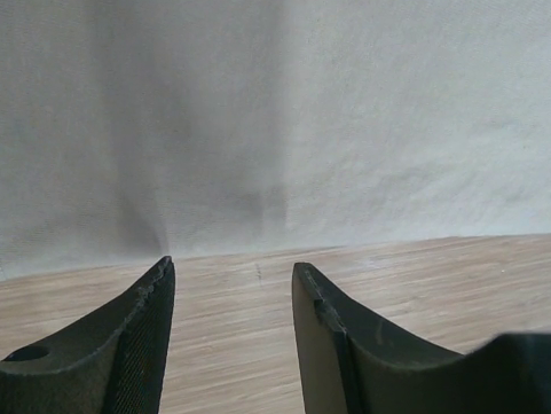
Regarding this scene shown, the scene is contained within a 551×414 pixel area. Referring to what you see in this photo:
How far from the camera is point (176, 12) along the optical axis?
11.4 cm

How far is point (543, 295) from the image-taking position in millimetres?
303

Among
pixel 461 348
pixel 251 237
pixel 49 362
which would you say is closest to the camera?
pixel 49 362

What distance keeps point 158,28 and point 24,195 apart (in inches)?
2.56

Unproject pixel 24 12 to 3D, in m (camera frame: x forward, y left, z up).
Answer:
(0.101, 0.059, 0.046)

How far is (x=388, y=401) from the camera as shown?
0.177 ft

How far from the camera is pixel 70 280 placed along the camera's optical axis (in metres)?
0.160

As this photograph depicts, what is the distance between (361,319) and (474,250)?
0.169m

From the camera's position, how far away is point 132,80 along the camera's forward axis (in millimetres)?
121

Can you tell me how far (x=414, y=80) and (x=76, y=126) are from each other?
108mm

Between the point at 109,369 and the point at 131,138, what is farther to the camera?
the point at 131,138

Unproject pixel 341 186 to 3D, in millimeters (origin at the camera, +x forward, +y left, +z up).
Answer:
(175, -25, 8)

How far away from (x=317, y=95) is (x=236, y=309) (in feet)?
0.348

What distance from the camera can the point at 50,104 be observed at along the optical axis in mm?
117

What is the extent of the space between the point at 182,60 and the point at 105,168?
0.134 feet

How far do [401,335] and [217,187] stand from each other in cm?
8.8

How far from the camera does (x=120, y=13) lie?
0.357 ft

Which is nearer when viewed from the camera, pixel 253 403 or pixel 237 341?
pixel 237 341

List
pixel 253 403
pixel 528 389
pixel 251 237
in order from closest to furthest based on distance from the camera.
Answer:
pixel 528 389, pixel 251 237, pixel 253 403

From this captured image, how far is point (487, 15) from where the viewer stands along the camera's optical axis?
0.476 ft

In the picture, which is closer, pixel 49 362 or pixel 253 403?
pixel 49 362

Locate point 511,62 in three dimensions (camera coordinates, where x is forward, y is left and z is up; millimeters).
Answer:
(161, -82, 50)

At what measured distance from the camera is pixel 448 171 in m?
0.189
